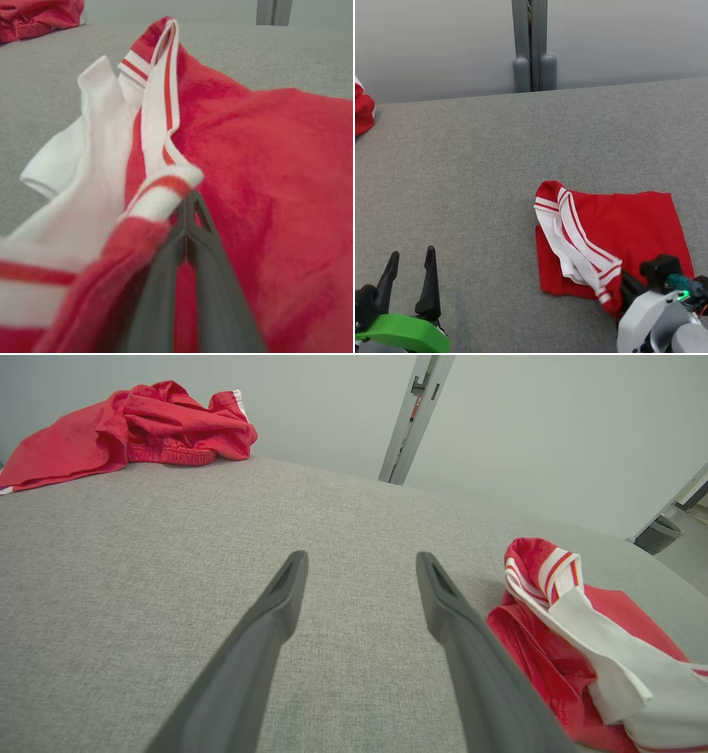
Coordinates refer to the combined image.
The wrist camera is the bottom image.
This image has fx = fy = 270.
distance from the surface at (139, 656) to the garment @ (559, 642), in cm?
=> 29 cm.
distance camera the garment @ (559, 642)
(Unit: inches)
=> 8 in.
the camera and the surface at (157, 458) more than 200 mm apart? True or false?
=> True.
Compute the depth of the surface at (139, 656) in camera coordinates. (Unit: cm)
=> 16 cm.
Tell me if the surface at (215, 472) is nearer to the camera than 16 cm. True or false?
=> False.
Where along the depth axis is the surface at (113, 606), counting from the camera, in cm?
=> 17 cm.
